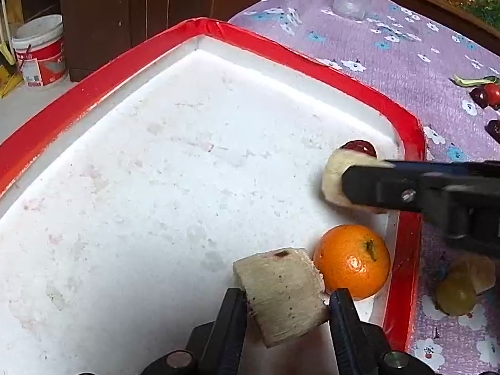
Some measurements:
<question>Let's figure out how wide the pale cut chunk seen at (280,281) is. Reply in plain English.</question>
<answer>The true width of the pale cut chunk seen at (280,281) is 2.9 cm.</answer>
<question>Tell me which of the red-rimmed white tray seen at (95,238) and the pale cut chunk seen at (280,281) sits nearer to the lens. Reply in plain English.</question>
<answer>Between the red-rimmed white tray seen at (95,238) and the pale cut chunk seen at (280,281), the one more in the foreground is the pale cut chunk.</answer>
<question>How much distance lies between the pale cut chunk seen at (280,281) and the red-rimmed white tray seen at (95,238), point to point? Reply in plain English.</question>
<answer>distance from the pale cut chunk seen at (280,281) to the red-rimmed white tray seen at (95,238) is roughly 9.1 cm</answer>
